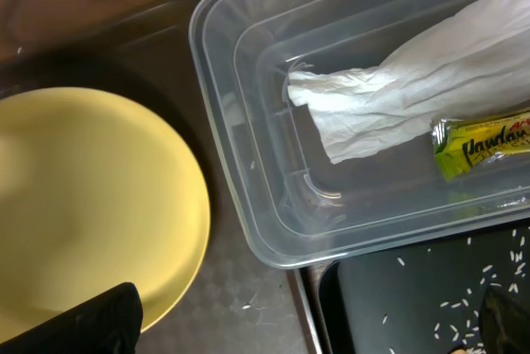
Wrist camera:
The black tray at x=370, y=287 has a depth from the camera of 26.2 centimeters.
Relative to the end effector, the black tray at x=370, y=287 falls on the right.
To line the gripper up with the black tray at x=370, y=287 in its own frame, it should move 4.9 centimeters right and 10.6 centimeters down.
